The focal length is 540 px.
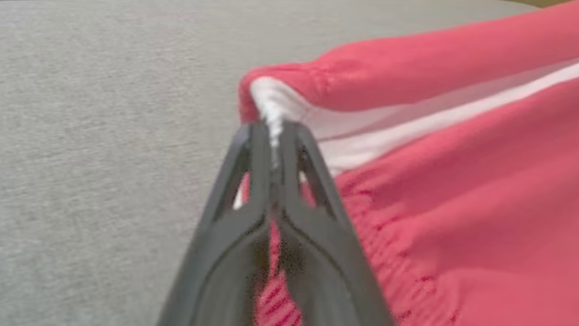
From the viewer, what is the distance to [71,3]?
0.31 meters

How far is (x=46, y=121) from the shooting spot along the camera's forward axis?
0.22 m

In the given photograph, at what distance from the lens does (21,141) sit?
0.20m

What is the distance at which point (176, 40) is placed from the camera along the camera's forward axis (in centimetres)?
29.7

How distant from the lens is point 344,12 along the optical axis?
1.306ft

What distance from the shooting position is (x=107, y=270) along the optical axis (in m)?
0.18

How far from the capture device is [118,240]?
0.19 meters

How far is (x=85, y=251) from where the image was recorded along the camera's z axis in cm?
18.0

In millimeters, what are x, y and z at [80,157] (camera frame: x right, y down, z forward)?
(-81, -2, 207)

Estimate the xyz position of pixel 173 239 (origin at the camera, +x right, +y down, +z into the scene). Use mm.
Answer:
(-41, 27, 194)

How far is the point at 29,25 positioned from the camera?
10.86 inches

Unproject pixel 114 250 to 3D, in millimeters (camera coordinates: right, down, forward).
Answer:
(-59, 29, 184)
